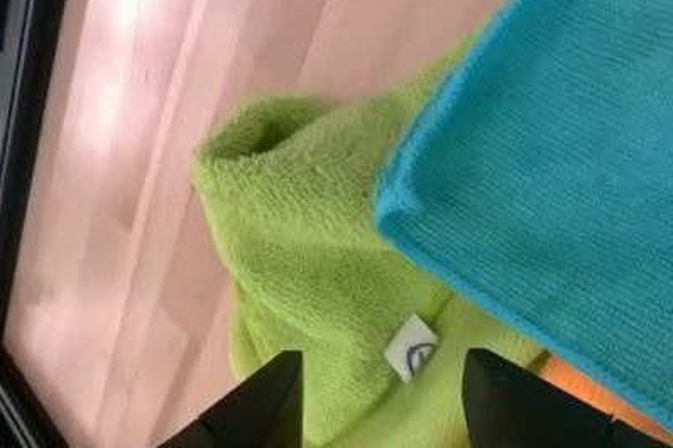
> Where's the teal blue towel at (x=619, y=186) relative to the claw, left or right? Use a full sentence.
In the photo, the teal blue towel at (x=619, y=186) is found to the right of the gripper.
> How far past the fingertips, in the pointing direction, is the lime green towel at (x=330, y=289)? Use a full sentence.
In the gripper's forward direction, the gap from the tips to the lime green towel at (x=330, y=289) measures 89 mm.
> Please say distance from gripper finger tip until the small white label at (x=413, y=345). Use a full sentence.
Distance from the claw tips to the small white label at (x=413, y=345) is estimated at 88 mm.
